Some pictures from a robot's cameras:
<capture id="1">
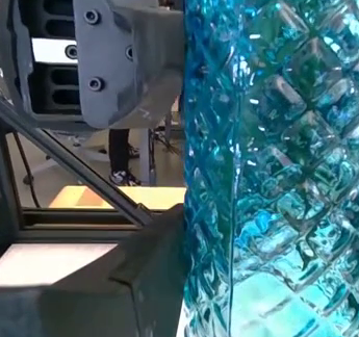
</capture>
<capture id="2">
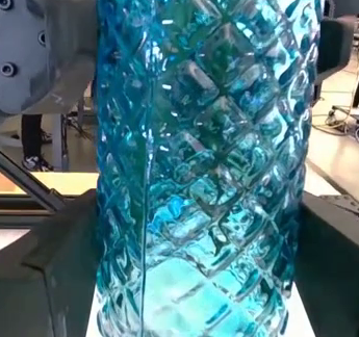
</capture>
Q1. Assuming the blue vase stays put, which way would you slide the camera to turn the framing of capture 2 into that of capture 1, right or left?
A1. Left

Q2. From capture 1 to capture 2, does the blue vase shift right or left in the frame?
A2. Left

